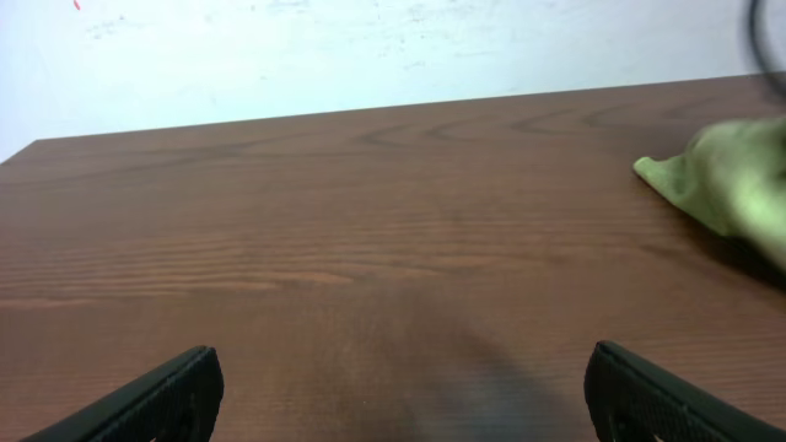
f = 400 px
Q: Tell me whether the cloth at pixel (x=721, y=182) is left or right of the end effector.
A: Right
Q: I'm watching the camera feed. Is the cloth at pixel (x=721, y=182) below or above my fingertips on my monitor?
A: Above
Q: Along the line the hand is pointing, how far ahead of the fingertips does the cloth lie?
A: Roughly 21.2 cm
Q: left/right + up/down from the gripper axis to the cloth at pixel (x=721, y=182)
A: Right: 24.7 cm; down: 3.3 cm
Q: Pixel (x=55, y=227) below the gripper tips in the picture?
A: No
